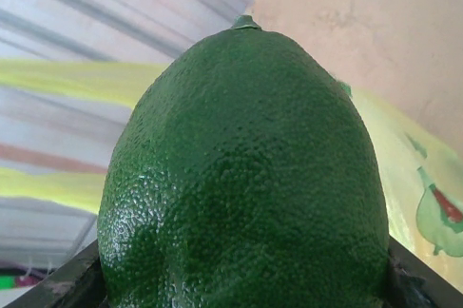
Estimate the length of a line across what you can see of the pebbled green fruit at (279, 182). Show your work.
Real size ≈ 5.4 cm
Endpoints: (106, 182), (380, 182)
Apparent size = 380 - 106 = 274 px
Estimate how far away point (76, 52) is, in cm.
62.8
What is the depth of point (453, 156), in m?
0.36
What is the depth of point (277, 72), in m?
0.07
